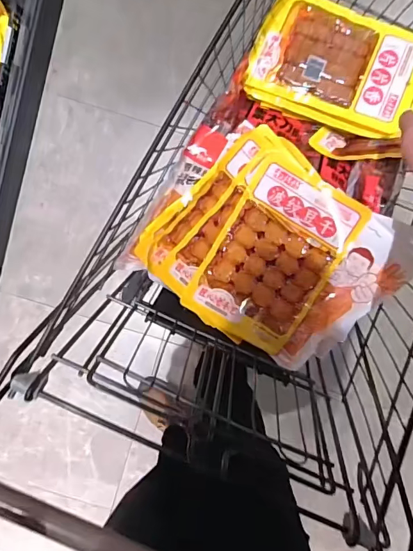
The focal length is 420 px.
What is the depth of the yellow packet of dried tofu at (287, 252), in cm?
58.6
